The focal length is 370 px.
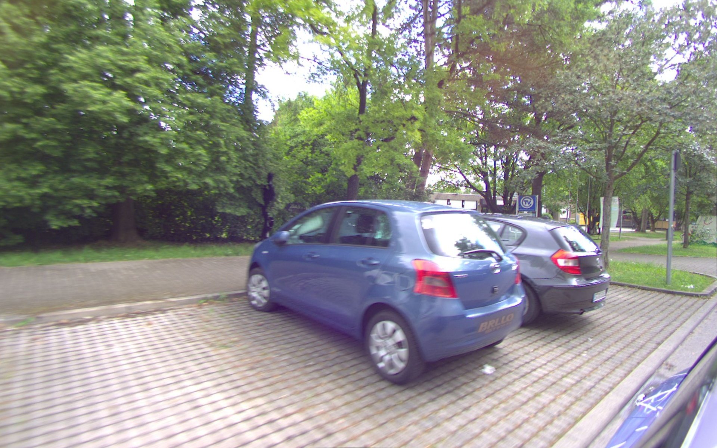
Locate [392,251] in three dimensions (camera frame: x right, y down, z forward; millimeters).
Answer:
(333, 269, 3217)

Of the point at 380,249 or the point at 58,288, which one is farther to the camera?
the point at 58,288

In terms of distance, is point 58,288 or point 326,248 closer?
point 326,248

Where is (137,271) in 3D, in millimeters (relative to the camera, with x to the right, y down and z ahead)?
(-3783, 868, 6503)

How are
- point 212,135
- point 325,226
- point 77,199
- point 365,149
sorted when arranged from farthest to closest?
point 365,149 > point 212,135 > point 77,199 > point 325,226

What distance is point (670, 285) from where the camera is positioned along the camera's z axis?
778cm

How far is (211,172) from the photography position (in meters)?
9.37

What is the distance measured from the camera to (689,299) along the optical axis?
6797 millimetres

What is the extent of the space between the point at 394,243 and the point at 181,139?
693cm

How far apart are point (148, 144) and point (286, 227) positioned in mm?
4733

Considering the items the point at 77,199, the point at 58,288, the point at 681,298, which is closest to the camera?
the point at 58,288

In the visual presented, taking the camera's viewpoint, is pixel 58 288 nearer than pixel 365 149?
Yes

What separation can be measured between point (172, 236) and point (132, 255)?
554cm

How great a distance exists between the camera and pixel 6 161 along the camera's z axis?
7288 millimetres

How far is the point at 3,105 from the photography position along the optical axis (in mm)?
6744

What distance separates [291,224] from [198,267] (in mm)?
3513

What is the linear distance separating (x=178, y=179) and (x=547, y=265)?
757cm

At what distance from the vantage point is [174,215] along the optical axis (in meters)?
13.6

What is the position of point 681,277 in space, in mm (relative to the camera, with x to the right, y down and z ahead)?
(7529, 1271, 8520)

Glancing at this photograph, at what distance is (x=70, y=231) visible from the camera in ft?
36.0

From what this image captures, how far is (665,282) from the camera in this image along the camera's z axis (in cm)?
804

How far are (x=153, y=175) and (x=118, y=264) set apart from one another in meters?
2.69

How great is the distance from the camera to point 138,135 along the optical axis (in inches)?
297
